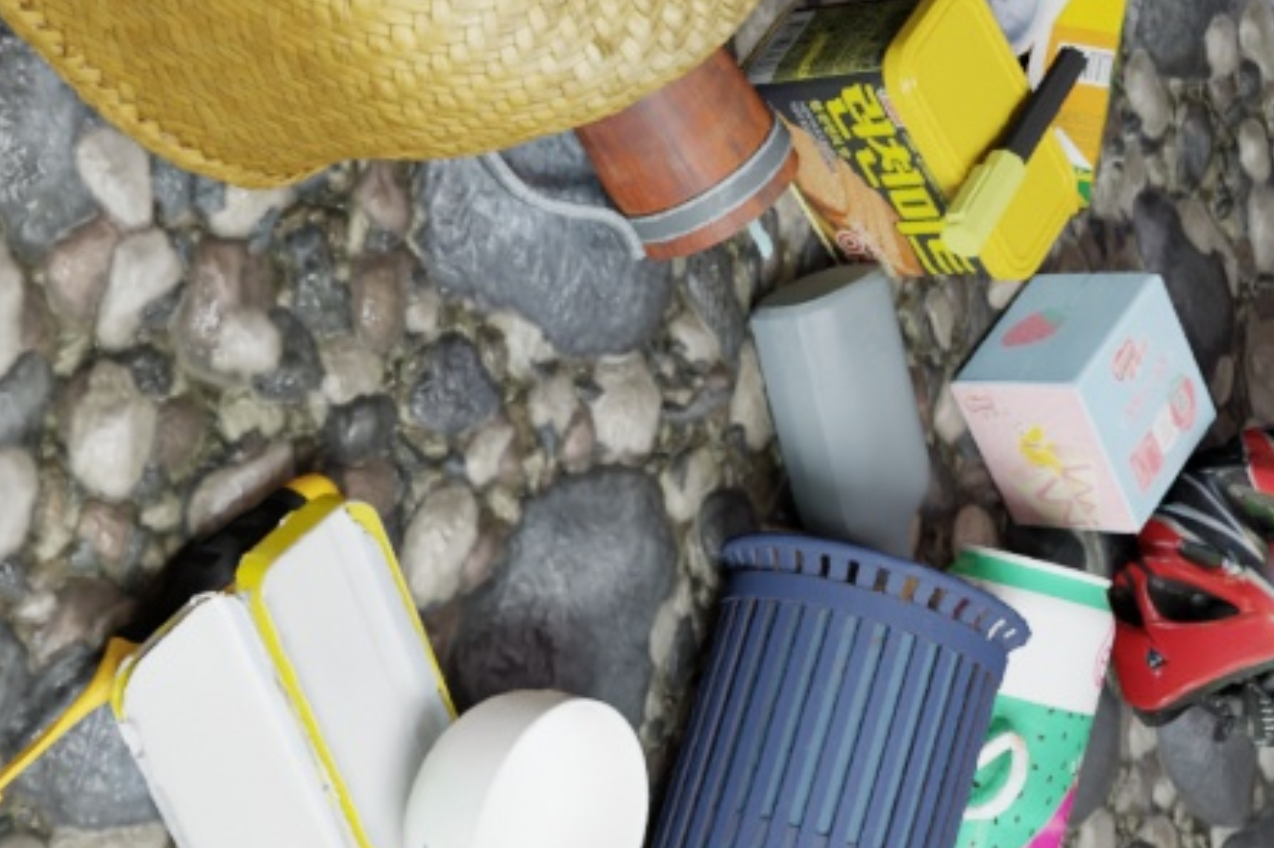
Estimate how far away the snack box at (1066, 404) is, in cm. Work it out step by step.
Edge pixels: (952, 399), (1213, 400)
Actual size ≈ 13.0 cm
Apparent size = sqrt((1213 - 952)^2 + (400 - 399)^2) = 261 px
Focal length ≈ 2640 px
Depth = focal length * actual size / apparent size = 2640 * 13.0 / 261 = 131.5 cm
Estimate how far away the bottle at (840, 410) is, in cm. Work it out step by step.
Edge pixels: (840, 264), (906, 559)
Actual size ≈ 13.9 cm
Apparent size = sqrt((906 - 840)^2 + (559 - 264)^2) = 302 px
Depth = focal length * actual size / apparent size = 2640 * 13.9 / 302 = 121.5 cm
